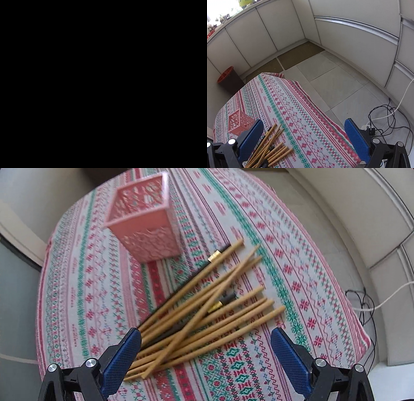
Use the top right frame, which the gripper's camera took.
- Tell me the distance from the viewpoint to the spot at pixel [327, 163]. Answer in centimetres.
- Approximately 20.5 centimetres.
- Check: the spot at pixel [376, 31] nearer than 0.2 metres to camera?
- No.
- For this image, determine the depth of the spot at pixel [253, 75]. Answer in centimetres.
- Approximately 112.1 centimetres.
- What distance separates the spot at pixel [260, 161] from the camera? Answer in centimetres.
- Approximately 22.4 centimetres.
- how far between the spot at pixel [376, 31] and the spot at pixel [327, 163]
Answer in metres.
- Approximately 0.561 metres.
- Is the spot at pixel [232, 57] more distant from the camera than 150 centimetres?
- No.
